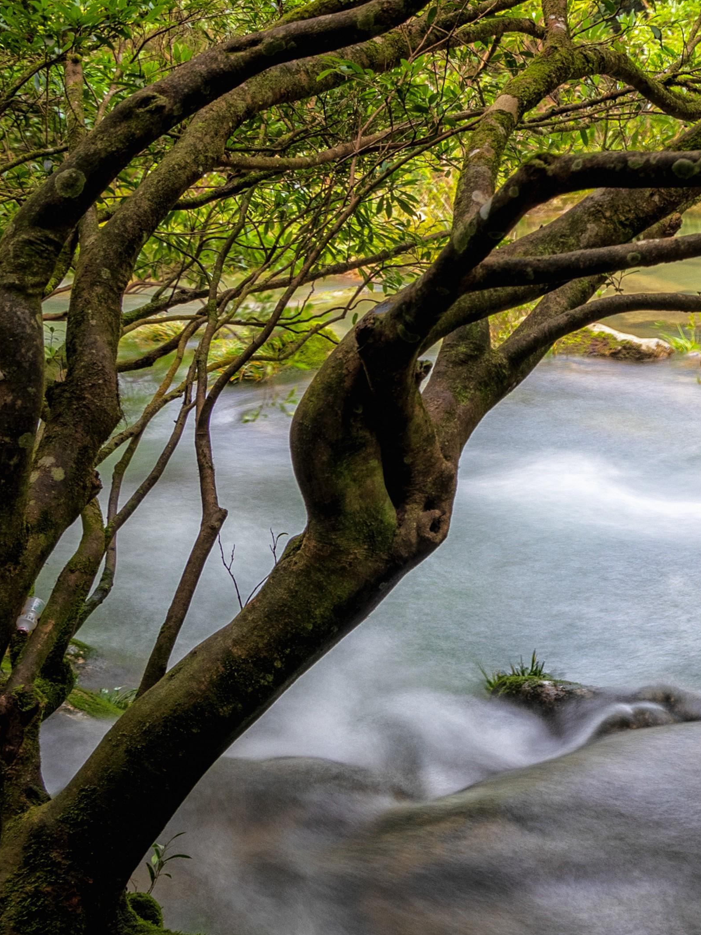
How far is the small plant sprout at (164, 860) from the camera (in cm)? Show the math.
Edges: (183, 833), (148, 894)
Real span ≈ 29.8 cm
Apparent span = sqrt((183 - 148)^2 + (894 - 833)^2) = 70 px
Focal length ≈ 1020 px
Depth = focal length * real span / apparent span = 1020 * 29.8 / 70 = 434.2 cm
